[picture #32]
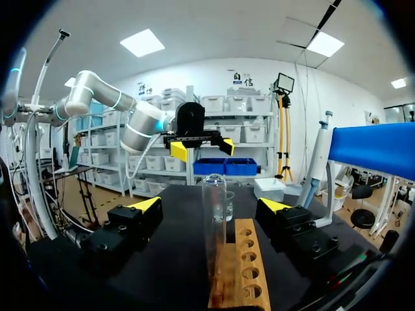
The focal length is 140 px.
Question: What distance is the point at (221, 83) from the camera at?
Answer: Looks like 2.27 metres.

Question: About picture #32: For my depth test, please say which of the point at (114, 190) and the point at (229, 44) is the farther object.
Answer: The point at (114, 190), by depth.

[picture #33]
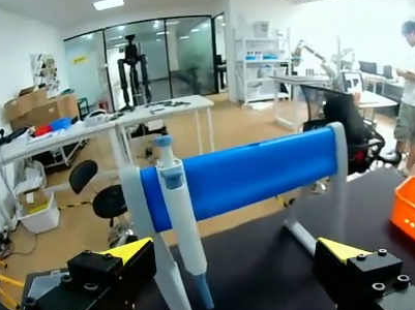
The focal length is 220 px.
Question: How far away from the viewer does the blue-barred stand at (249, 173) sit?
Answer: 0.24 metres from the camera.

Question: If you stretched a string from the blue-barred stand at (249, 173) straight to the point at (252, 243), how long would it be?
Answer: Estimated: 0.26 metres.

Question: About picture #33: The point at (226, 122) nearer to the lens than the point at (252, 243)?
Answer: no

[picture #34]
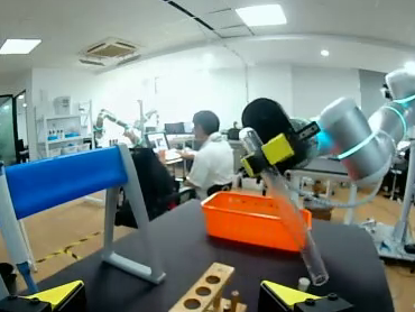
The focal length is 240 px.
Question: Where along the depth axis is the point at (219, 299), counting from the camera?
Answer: Approximately 0.34 metres.

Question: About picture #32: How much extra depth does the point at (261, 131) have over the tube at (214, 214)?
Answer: That's about 1.55 metres.

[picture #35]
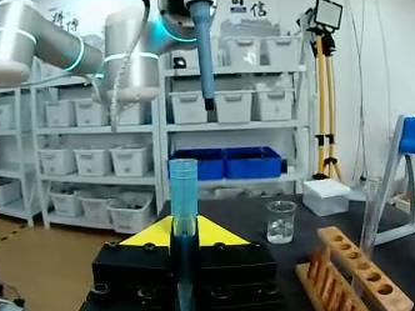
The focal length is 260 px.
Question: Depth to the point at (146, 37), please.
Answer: 0.43 metres.

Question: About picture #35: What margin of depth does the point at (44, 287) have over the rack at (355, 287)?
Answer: 1.00 metres farther.

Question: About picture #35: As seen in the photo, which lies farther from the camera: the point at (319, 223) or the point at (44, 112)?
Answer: Looks like the point at (44, 112).

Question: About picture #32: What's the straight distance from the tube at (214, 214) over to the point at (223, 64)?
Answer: My estimate is 2.75 metres.

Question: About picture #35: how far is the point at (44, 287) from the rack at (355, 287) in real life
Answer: Best guess: 1.71 metres.

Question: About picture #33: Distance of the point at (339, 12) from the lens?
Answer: Around 3.74 metres.

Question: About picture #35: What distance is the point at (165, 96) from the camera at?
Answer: It's roughly 1.98 metres from the lens.

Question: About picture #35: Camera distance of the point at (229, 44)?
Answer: About 1.88 metres.

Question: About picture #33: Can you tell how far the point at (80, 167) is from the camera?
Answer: Around 1.29 metres.

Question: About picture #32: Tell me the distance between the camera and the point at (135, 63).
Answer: Its depth is about 2.11 metres.

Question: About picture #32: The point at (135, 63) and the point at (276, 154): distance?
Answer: approx 3.10 metres

